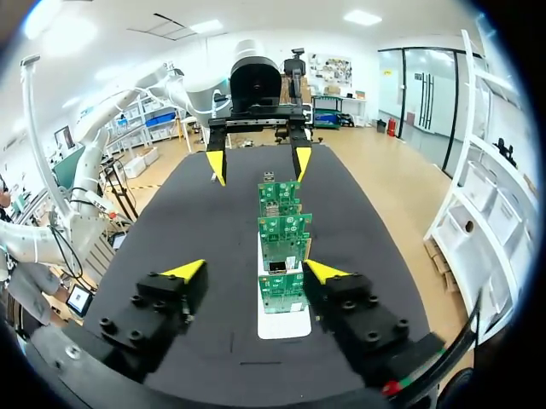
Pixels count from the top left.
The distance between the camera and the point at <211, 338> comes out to 0.21 metres.
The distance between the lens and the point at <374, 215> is 0.38 metres.
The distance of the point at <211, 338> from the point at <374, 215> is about 0.44 metres.
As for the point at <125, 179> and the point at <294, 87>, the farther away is the point at <125, 179>.
